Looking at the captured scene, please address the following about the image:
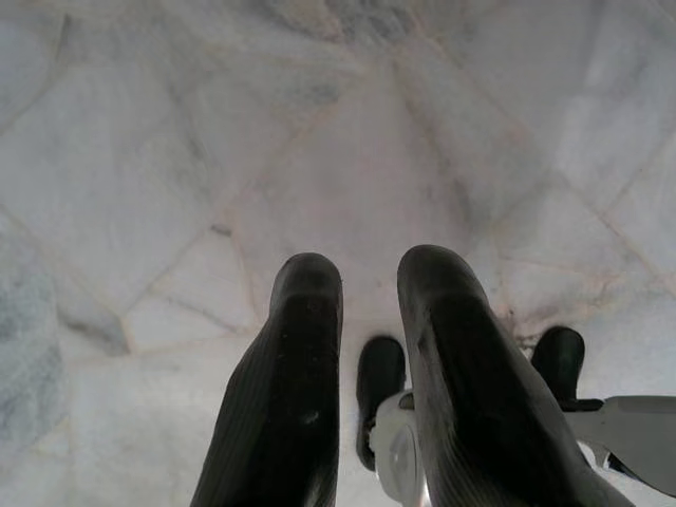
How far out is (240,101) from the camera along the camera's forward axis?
632 mm

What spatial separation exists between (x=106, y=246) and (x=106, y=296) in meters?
0.073

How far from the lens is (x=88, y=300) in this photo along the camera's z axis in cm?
62.9

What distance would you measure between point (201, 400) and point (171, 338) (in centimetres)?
10.3

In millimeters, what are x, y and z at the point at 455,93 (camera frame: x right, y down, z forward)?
(171, -235, 640)

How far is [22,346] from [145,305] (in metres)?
0.188

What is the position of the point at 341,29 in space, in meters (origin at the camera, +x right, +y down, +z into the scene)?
(0.001, -0.329, 0.634)

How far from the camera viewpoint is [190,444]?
635mm

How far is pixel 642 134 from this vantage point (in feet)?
2.149

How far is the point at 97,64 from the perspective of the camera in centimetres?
63.0

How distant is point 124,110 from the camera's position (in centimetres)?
63.2

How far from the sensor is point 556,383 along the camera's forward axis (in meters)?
0.610

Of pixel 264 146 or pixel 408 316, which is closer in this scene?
pixel 408 316

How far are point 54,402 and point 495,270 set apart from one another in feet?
2.238

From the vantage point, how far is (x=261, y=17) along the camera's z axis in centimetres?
63.1

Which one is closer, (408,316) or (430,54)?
(408,316)

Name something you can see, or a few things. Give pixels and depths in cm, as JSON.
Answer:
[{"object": "pale marble floor", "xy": [211, 138], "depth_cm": 63.3}]
